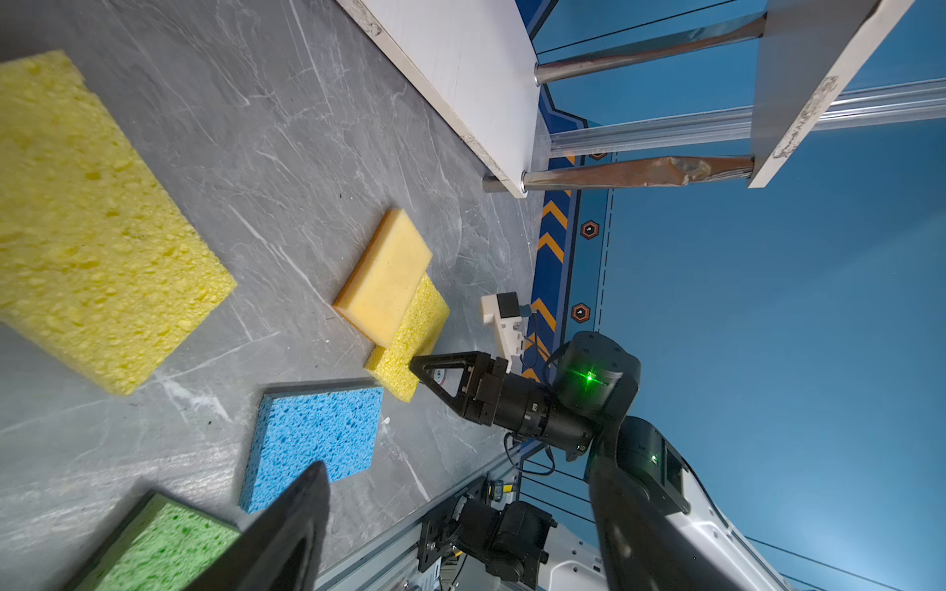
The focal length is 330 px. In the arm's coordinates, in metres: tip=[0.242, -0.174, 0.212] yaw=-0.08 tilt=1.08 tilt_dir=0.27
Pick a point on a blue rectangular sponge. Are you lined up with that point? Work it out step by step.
Blue rectangular sponge: pixel (317, 423)
Spot straight below the gripper: (151, 357)
Gap right in the picture ~ 0.093 m
Gap up in the picture ~ -0.080 m
Picture right, in the arm's axes = (cos(yaw), sin(yaw)) = (cos(-0.08), sin(-0.08)) = (0.997, -0.080)
Picture up, in the arm's axes = (-sin(yaw), cos(yaw)) = (0.080, 0.997)
Move = gap right * picture right + gap up * picture up = 0.093 * (0.997, -0.080) + (-0.080) * (0.080, 0.997) = (0.086, -0.087) m
Target = tip + move = (0.242, -0.174) + (0.086, -0.087) = (0.328, -0.261) m
Length of the move = sqrt(0.086**2 + (-0.087)**2) = 0.122 m
Lined up (within 0.02 m)? 0.122 >= 0.02, so no
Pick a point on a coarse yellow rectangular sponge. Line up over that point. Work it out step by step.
Coarse yellow rectangular sponge: pixel (113, 278)
Spot straight below the gripper: (151, 357)
Gap right in the picture ~ -0.018 m
Gap up in the picture ~ 0.047 m
Picture right, in the arm's axes = (cos(yaw), sin(yaw)) = (cos(-0.08), sin(-0.08)) = (0.997, -0.080)
Picture up, in the arm's axes = (-sin(yaw), cos(yaw)) = (0.080, 0.997)
Move = gap right * picture right + gap up * picture up = -0.018 * (0.997, -0.080) + 0.047 * (0.080, 0.997) = (-0.014, 0.048) m
Target = tip + move = (0.242, -0.174) + (-0.014, 0.048) = (0.228, -0.126) m
Length of the move = sqrt((-0.014)**2 + 0.048**2) = 0.050 m
Already lined up (within 0.02 m)? 0.050 >= 0.02, so no
